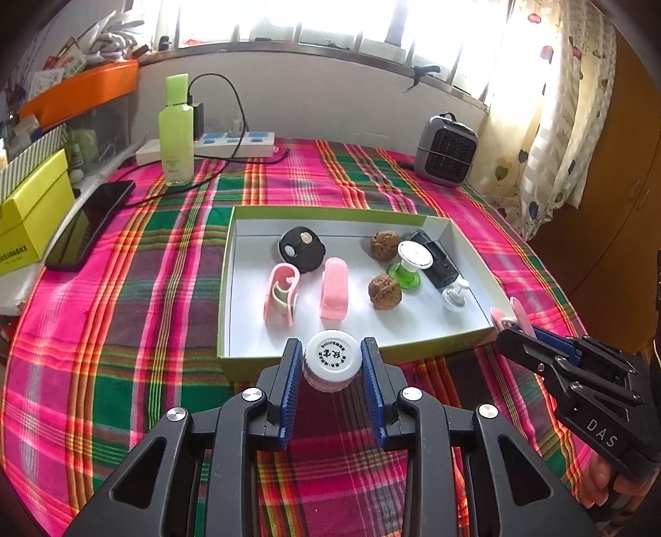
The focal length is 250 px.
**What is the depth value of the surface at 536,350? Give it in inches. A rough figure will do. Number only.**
4

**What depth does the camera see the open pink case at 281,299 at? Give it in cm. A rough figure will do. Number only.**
18

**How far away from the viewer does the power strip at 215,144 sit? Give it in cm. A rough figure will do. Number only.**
34

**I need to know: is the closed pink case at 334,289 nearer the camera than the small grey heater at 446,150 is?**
Yes

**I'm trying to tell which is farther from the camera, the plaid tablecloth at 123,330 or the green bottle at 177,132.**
green bottle

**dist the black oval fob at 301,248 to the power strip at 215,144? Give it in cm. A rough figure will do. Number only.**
28

